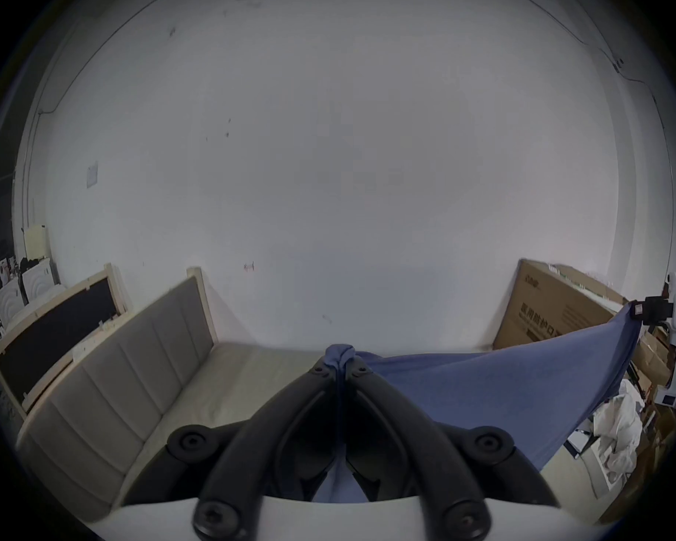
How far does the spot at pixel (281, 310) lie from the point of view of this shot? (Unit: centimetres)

88.4cm.

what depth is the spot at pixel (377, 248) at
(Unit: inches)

30.7in.

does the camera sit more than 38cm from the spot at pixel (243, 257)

Yes.

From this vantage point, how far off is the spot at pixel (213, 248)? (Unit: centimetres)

80.4cm.

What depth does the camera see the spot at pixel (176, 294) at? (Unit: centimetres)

66.1cm.

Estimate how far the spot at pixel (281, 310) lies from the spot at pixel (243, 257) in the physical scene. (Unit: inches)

10.9in.

